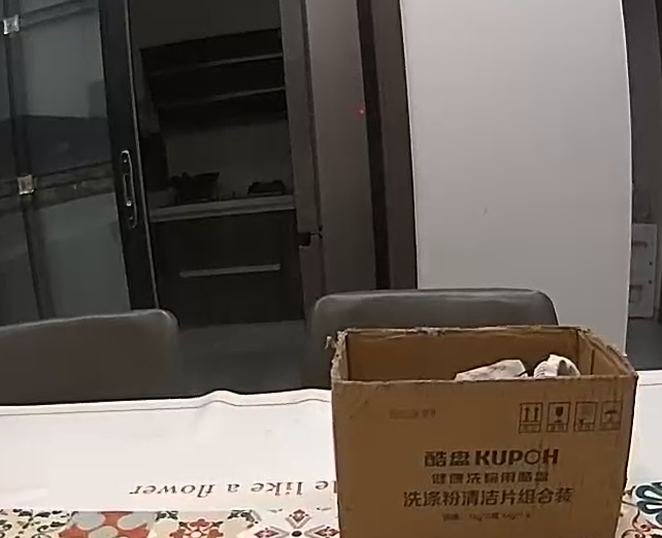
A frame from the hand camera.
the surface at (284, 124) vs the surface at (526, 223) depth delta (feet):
7.3
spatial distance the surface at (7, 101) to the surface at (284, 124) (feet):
7.4
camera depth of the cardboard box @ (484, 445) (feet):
1.5
